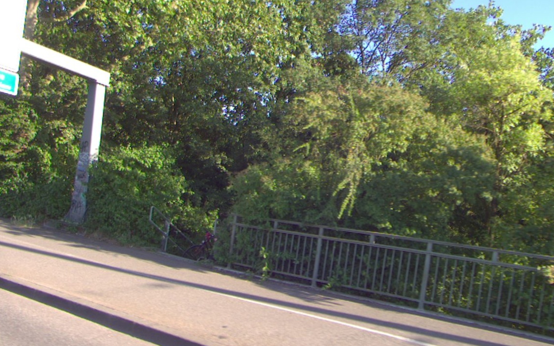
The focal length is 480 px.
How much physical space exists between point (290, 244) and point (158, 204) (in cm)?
456

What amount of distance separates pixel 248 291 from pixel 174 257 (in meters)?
4.15

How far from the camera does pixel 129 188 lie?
42.3 feet

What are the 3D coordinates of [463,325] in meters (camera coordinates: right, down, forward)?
(3.01, 2.37, 7.46)

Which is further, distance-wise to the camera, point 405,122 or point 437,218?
point 405,122

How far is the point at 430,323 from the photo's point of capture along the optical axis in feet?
23.6

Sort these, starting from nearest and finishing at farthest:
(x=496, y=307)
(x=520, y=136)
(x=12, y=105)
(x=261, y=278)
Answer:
(x=496, y=307) < (x=261, y=278) < (x=520, y=136) < (x=12, y=105)

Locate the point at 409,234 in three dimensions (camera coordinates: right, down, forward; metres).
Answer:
(2.45, 1.08, 8.71)

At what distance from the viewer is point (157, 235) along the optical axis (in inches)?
520

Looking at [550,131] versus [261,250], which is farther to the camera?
[261,250]

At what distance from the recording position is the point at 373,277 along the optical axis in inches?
353

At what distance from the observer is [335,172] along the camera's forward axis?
978 cm

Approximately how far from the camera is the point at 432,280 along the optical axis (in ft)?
29.7

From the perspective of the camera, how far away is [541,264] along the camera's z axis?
24.7ft

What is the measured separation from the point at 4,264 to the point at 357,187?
620 cm

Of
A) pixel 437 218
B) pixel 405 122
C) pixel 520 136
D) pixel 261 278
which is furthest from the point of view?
pixel 520 136

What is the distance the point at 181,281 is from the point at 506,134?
28.5 ft

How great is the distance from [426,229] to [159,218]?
7.07 metres

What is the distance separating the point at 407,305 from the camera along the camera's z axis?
853 cm

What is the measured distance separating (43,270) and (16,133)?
34.0ft

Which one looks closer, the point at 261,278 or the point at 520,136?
the point at 261,278

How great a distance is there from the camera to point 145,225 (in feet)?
41.6

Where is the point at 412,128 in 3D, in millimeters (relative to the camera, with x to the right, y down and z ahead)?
(2893, -893, 10227)
